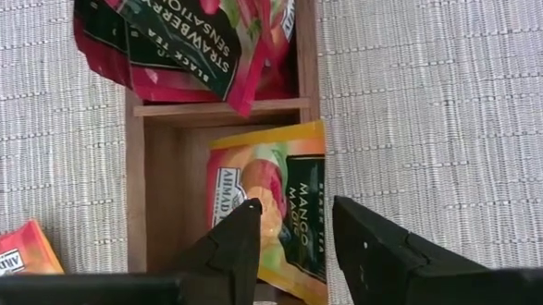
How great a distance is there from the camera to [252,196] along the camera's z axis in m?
0.119

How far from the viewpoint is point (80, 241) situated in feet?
0.548

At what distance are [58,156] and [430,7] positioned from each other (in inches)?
8.89

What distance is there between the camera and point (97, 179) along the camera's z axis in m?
0.169

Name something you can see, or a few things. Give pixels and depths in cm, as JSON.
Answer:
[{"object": "orange-yellow mango sachet", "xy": [277, 201], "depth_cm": 11.2}]

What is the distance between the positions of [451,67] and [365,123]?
0.055m

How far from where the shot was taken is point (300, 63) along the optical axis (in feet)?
0.383

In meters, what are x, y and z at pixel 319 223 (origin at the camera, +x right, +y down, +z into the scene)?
(0.016, 0.024, 0.102)

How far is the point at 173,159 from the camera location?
14.5 centimetres

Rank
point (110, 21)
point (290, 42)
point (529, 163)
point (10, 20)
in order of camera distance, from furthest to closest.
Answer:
point (10, 20) > point (529, 163) > point (290, 42) > point (110, 21)

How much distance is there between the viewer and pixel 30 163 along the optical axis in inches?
6.75

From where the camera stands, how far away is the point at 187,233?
0.158 m

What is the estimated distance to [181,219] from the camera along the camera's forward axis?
0.153 metres

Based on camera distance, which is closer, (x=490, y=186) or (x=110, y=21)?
(x=110, y=21)

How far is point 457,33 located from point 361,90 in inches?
2.36

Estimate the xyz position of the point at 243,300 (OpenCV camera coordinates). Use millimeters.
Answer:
(-7, 37, 73)
